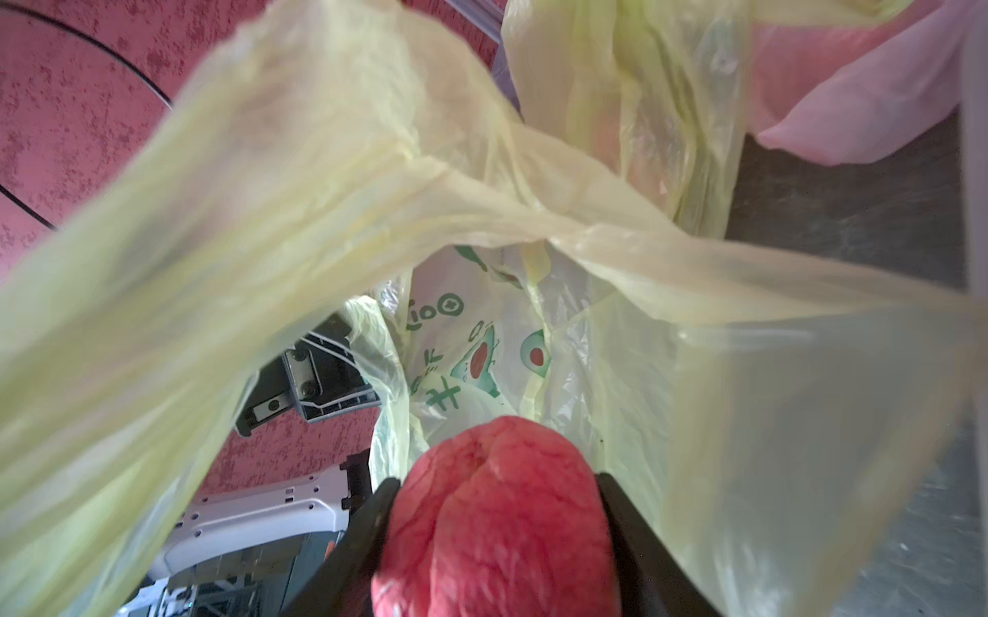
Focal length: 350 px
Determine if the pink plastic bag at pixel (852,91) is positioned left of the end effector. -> No
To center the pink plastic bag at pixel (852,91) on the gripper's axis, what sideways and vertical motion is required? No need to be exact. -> Right 0.18 m; up 0.10 m.
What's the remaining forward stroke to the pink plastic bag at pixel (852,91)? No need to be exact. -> 0.14 m.
